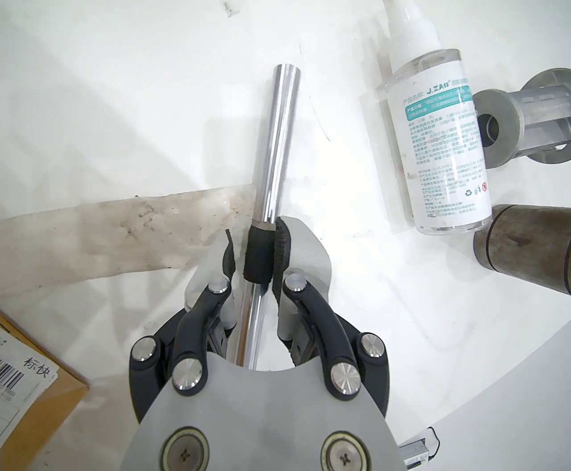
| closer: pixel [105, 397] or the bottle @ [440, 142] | the bottle @ [440, 142] |
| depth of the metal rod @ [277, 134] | 12.3 centimetres |
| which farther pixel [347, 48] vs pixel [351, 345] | pixel [347, 48] |
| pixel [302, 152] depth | 13.6 centimetres |
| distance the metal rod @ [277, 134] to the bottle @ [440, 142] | 8.8 centimetres |
